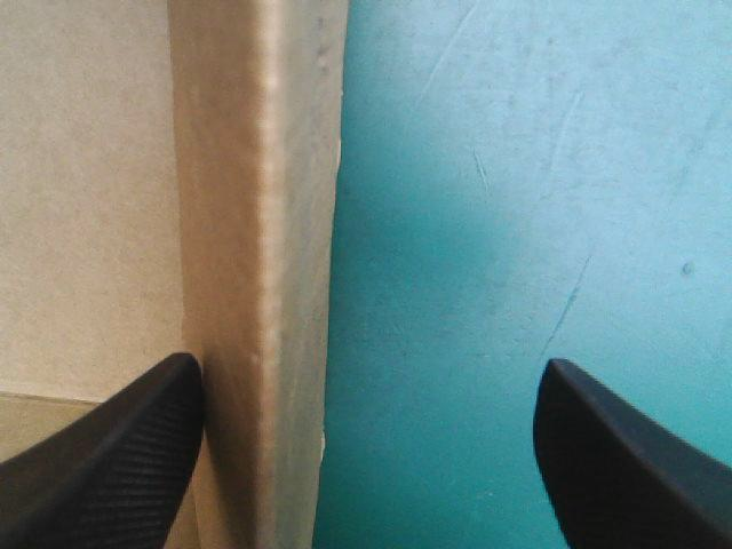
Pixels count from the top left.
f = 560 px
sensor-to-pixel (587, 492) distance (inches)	3.9
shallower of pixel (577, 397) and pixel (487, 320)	pixel (577, 397)
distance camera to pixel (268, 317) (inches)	3.9
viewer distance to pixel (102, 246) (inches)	7.6
